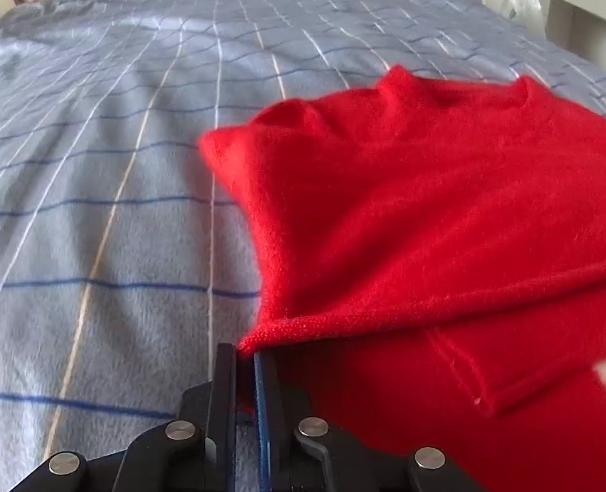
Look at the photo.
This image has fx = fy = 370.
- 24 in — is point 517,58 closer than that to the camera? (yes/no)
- Yes
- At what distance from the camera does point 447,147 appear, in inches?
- 7.9 in
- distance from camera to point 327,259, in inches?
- 5.2 in
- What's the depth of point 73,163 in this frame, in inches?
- 7.5 in
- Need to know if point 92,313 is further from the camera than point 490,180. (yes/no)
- No
